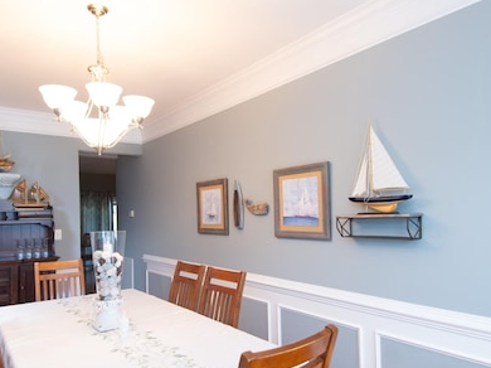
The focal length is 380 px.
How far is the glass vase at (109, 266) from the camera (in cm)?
186.7
